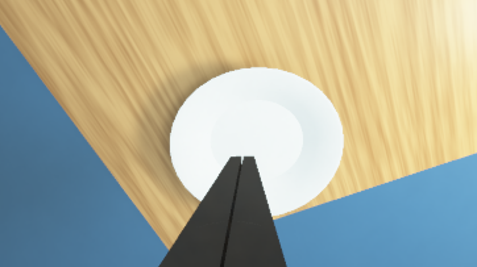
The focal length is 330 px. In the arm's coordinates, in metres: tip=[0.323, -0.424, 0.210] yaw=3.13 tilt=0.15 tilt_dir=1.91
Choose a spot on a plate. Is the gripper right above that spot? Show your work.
Plate: pixel (262, 129)
Going straight down, the gripper lands at: (242, 56)
Offset right in the image ≈ 0.015 m
Offset up in the image ≈ -0.070 m
Image right, in the arm's axes = (cos(yaw), sin(yaw)) = (cos(3.13), sin(3.13)) = (-1.000, 0.012)
Image up, in the arm's axes = (-sin(yaw), cos(yaw)) = (-0.012, -1.000)
Move = offset right * image right + offset up * image up = 0.015 * (-1.000, 0.012) + (-0.070) * (-0.012, -1.000) = (-0.014, 0.070) m
Target = tip + move = (0.323, -0.424) + (-0.014, 0.070) = (0.309, -0.354) m
Distance to move = sqrt((-0.014)^2 + 0.070^2) = 0.071 m
Lined up (within 0.02 m)? 0.071 >= 0.02, so no
